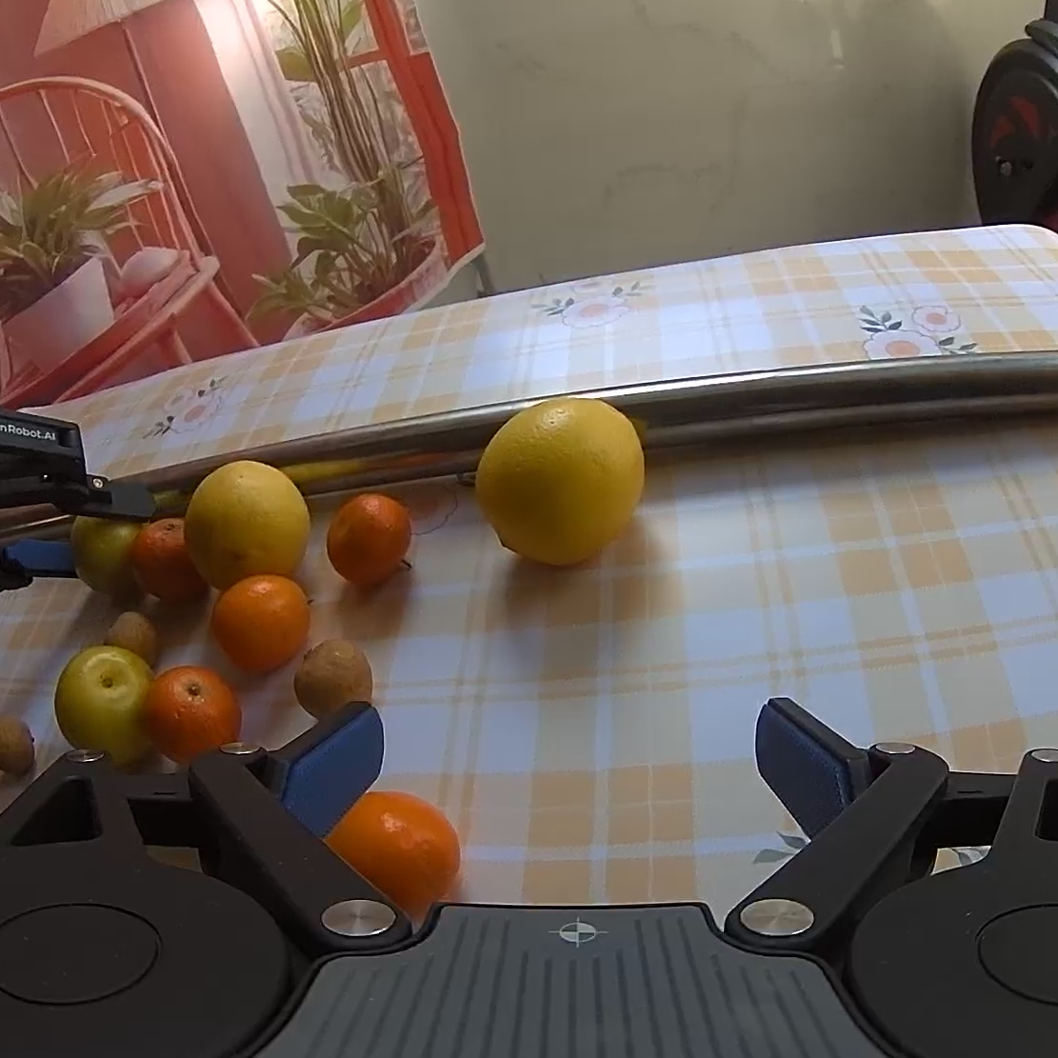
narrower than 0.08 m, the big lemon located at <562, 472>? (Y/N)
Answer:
Y
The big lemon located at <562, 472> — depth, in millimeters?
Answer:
~237 mm
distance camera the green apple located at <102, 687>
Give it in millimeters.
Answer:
~222 mm
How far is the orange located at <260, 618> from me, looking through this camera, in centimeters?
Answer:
~24.6 cm
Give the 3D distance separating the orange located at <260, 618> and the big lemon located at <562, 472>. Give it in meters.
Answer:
~0.123 m
